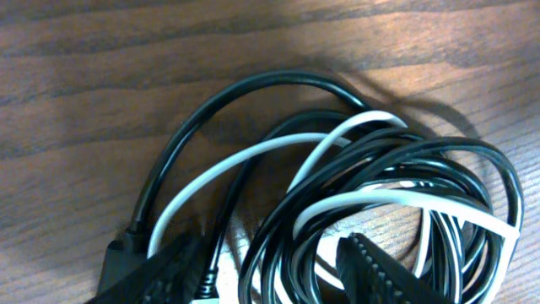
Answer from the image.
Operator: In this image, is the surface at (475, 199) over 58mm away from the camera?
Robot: yes
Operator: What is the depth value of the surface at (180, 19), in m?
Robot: 0.081m
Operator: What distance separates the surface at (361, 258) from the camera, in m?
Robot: 0.073m
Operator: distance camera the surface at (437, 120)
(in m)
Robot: 0.106m
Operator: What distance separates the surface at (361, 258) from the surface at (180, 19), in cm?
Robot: 8.6cm
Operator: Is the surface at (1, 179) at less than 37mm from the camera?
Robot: no
